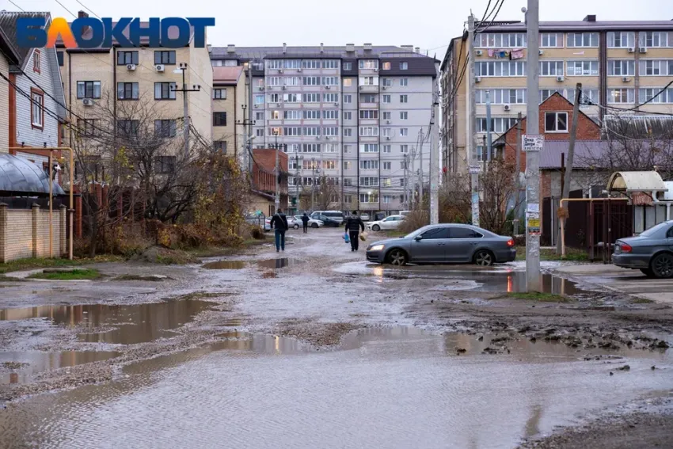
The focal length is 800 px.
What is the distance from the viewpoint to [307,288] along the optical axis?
59.8 ft

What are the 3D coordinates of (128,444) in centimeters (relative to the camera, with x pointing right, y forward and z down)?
(-161, 619, 170)

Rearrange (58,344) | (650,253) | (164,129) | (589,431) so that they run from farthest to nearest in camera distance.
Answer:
(164,129), (650,253), (58,344), (589,431)

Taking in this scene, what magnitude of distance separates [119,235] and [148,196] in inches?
201

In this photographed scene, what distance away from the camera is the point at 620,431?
6.39 meters

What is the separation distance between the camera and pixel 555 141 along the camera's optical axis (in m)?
49.6

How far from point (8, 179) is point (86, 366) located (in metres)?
18.6

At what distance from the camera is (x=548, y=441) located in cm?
618

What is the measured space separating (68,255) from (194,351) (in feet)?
58.2

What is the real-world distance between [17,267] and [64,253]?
4.29 meters

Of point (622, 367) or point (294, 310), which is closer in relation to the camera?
point (622, 367)

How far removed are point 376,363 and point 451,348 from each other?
1.36m

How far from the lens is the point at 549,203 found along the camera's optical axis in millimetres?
34812

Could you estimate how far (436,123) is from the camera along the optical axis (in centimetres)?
3747

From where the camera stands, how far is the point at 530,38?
16750 mm

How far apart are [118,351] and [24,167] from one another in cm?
1912

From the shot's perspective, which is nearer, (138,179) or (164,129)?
(138,179)

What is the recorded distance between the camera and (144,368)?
9.09 m

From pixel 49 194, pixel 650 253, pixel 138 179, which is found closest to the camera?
pixel 650 253

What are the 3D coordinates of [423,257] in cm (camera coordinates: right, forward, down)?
(273, 2519, 105)

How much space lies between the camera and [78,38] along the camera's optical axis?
129 feet

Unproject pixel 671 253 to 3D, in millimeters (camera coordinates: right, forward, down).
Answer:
(8345, 19984, 731)

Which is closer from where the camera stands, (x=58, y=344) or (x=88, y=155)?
(x=58, y=344)
